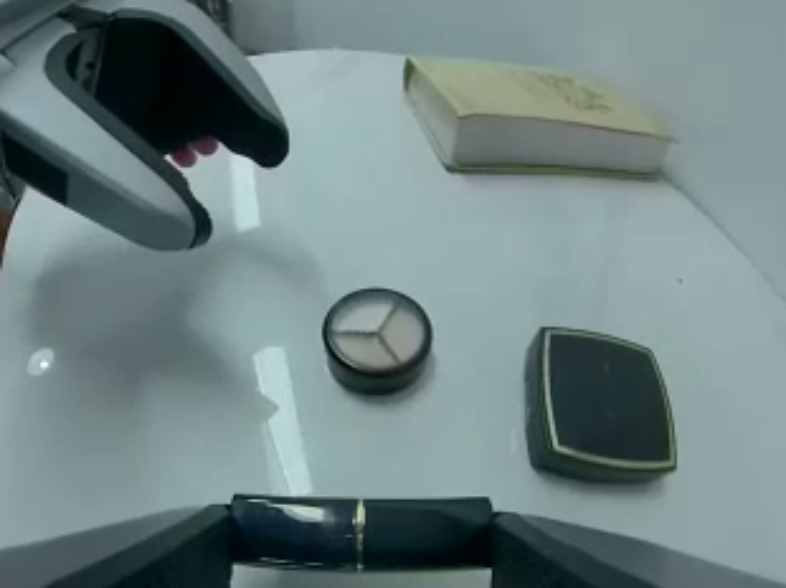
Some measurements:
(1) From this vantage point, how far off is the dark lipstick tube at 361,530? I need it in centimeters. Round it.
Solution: Depth: 10 cm.
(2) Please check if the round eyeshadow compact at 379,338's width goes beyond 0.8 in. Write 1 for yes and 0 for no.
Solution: 1
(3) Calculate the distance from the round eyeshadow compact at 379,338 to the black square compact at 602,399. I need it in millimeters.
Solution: My estimate is 103 mm.
